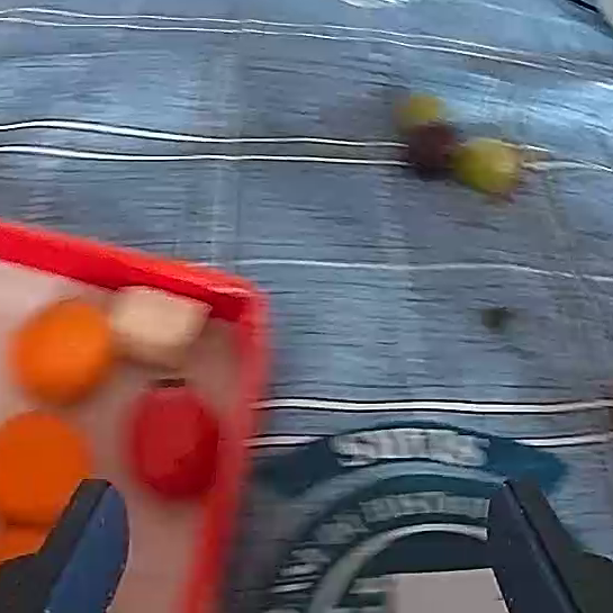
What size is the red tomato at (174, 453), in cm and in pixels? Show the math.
Real span: about 3.4 cm
Opposite edges: (174, 381), (174, 498)
Span in the image = 498 - 381 = 117 px
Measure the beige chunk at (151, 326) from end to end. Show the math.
Real span: about 3.0 cm
Opposite edges: (108, 314), (195, 339)
Span in the image = sqrt((195 - 108)^2 + (339 - 314)^2) = 91 px
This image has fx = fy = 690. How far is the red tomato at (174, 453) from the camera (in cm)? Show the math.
Distance = focal length * real span / span in the image = 690 * 3.4 / 117 = 20.1 cm
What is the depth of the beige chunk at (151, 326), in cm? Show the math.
Distance = focal length * real span / span in the image = 690 * 3.0 / 91 = 22.7 cm
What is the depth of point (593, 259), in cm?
29.5
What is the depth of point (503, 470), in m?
0.221
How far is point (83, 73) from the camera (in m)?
0.320
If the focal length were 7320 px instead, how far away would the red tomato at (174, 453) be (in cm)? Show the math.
Distance = focal length * real span / span in the image = 7320 * 3.4 / 117 = 212.7 cm
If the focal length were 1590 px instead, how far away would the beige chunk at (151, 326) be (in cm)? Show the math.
Distance = focal length * real span / span in the image = 1590 * 3.0 / 91 = 52.4 cm
